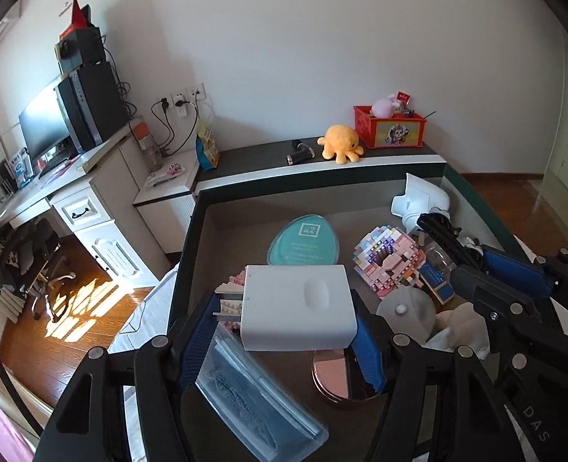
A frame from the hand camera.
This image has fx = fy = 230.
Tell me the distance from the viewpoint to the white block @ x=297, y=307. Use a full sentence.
The white block @ x=297, y=307 has a depth from the camera of 9.3 centimetres.
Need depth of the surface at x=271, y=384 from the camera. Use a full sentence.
The surface at x=271, y=384 is at a depth of 9.5 centimetres.
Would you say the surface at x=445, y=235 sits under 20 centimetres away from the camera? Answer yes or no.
Yes.
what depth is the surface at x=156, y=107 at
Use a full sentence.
Measured from the camera, the surface at x=156, y=107 is 92.2 centimetres away.
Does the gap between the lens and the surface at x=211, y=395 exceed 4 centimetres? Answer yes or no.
Yes.
